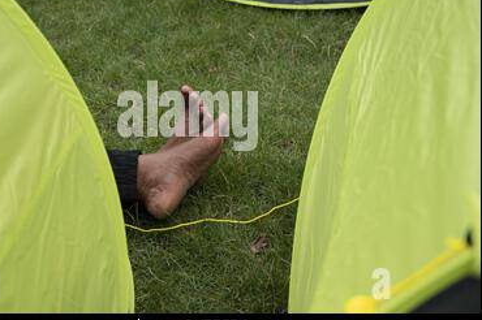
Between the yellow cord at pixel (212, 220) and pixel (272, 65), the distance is 2 ft.
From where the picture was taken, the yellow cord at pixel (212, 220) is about 8 ft away.
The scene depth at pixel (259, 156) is 8 ft.
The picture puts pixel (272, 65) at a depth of 9 ft.
